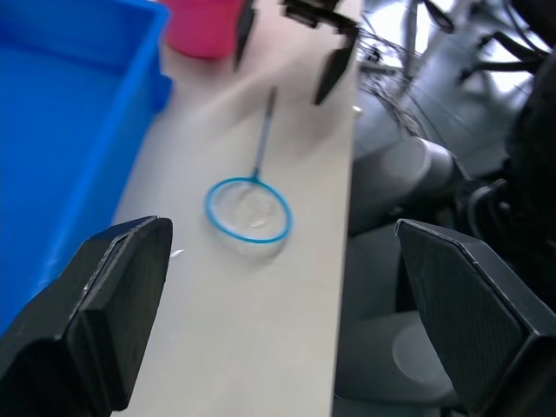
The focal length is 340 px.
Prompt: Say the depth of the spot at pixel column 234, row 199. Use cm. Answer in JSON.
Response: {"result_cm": 29.3}

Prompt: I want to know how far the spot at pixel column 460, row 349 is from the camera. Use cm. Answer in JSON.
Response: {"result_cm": 6.9}

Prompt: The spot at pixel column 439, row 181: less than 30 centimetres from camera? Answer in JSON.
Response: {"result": false}

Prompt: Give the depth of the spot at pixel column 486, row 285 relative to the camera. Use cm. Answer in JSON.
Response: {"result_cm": 6.3}

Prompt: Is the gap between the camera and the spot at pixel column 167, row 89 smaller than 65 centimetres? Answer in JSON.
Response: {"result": true}

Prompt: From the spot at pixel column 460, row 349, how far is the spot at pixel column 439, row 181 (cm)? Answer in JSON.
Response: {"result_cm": 42.7}

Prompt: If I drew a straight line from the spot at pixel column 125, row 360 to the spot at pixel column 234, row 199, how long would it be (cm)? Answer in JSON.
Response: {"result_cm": 23.2}

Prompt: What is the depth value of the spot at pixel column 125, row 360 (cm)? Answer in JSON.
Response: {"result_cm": 6.5}

